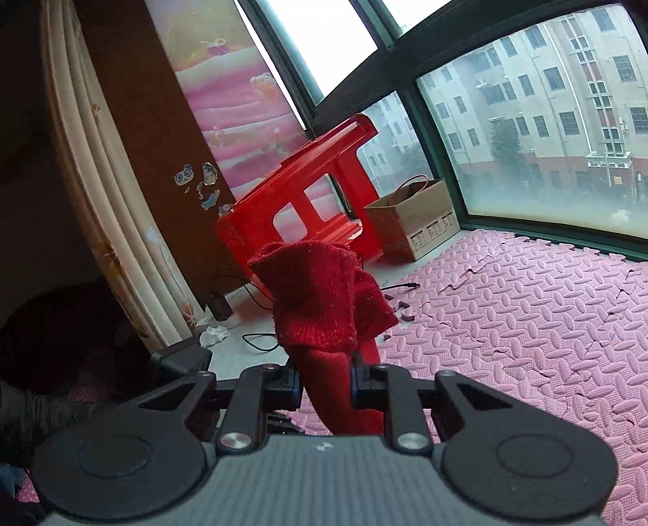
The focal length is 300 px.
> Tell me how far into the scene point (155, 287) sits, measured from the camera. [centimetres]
77.3
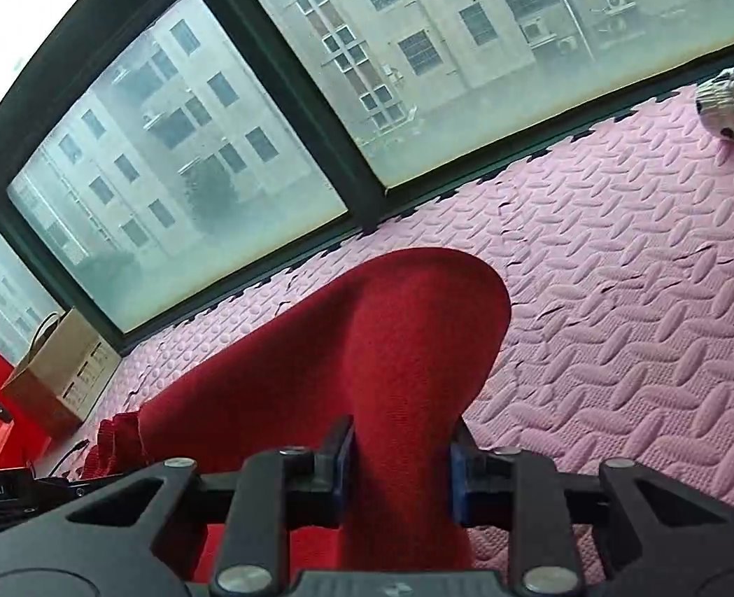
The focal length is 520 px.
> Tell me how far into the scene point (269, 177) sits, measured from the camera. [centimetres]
70.2
